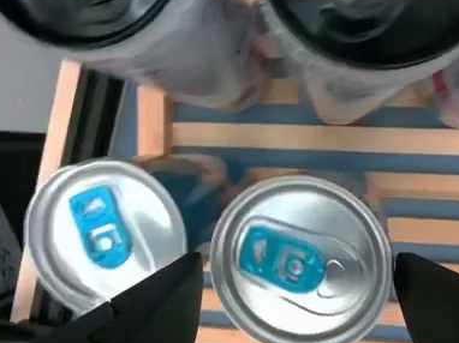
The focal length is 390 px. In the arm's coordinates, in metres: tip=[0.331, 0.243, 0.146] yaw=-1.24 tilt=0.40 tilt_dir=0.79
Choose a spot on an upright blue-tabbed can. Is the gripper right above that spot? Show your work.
Upright blue-tabbed can: at (298, 265)
Spot straight below the gripper: (300, 267)
Offset right in the picture ~ -0.001 m
Offset up in the picture ~ 0.000 m
Picture right, in the arm's axes = (cos(yaw), sin(yaw)) = (cos(-1.24), sin(-1.24)) = (0.325, -0.946)
Picture up, in the arm's axes = (-sin(yaw), cos(yaw)) = (0.946, 0.325)
Move = offset right * picture right + offset up * picture up = -0.001 * (0.325, -0.946) + 0.000 * (0.946, 0.325) = (0.000, 0.001) m
Target = tip + move = (0.331, 0.243) + (0.000, 0.001) = (0.331, 0.244) m
Length of the move = sqrt(0.000**2 + 0.001**2) = 0.001 m
Lined up (within 0.02 m)? 0.001 < 0.02, so yes
